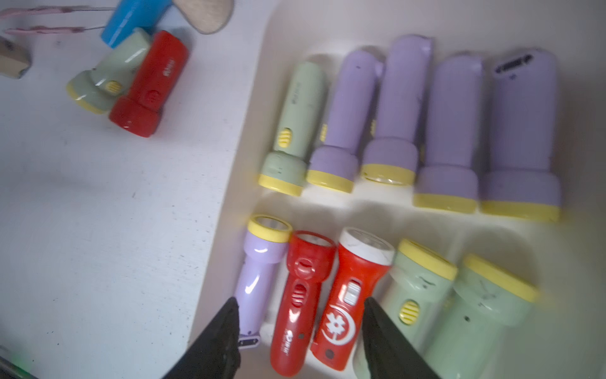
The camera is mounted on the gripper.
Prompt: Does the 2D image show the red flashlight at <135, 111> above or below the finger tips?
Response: The red flashlight at <135, 111> appears above the finger tips in the 2D image.

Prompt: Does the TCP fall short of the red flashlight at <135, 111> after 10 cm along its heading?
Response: Yes.

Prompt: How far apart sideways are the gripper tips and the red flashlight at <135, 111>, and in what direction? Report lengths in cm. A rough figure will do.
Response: Estimate: 20 cm left.

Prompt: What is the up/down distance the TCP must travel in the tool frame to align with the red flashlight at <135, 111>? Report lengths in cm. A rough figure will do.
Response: You need 5 cm up.

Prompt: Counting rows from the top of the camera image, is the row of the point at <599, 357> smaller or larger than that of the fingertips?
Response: The row number is larger for the point at <599, 357>.

